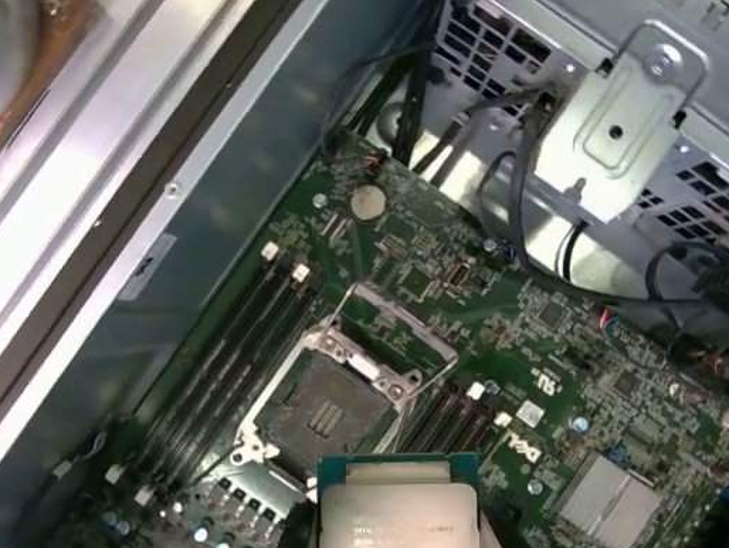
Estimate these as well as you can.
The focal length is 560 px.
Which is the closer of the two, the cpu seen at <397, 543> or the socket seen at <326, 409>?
cpu
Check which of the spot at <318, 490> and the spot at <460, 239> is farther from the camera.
spot at <460, 239>
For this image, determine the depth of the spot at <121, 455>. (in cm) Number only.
30.9
